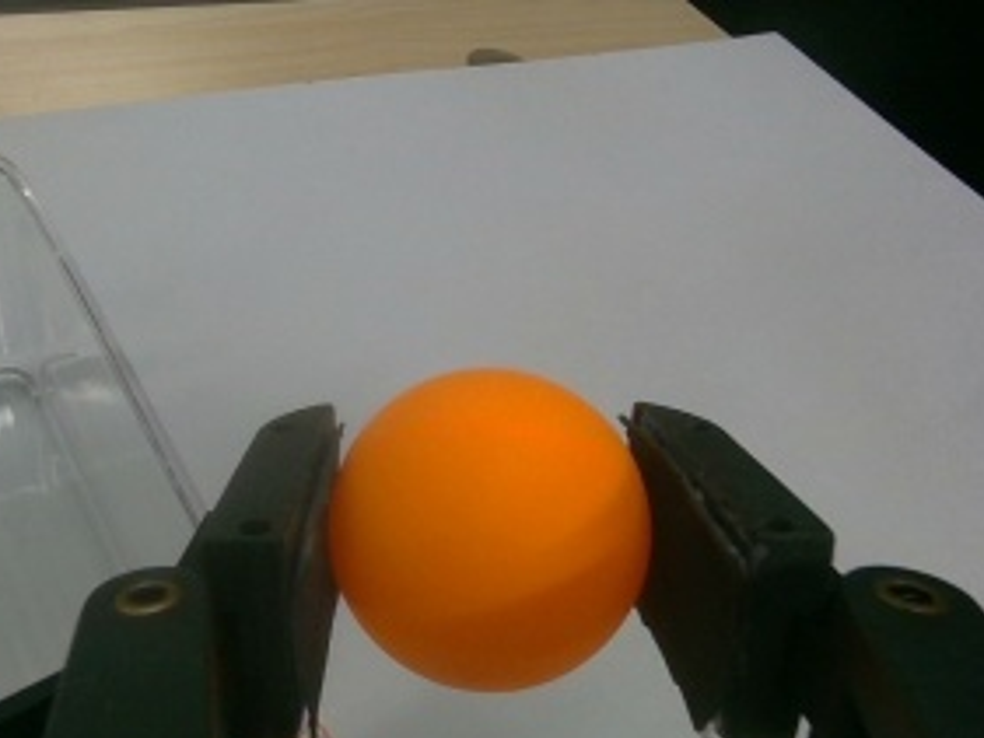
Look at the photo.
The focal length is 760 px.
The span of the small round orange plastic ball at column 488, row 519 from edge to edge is 3 cm.
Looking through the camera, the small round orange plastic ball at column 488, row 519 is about 7 cm away.
